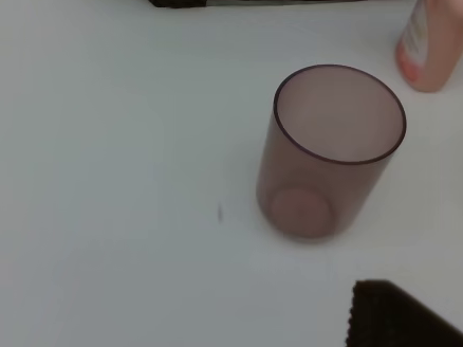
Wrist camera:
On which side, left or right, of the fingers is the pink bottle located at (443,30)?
right
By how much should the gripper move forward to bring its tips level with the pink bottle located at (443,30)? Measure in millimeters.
327
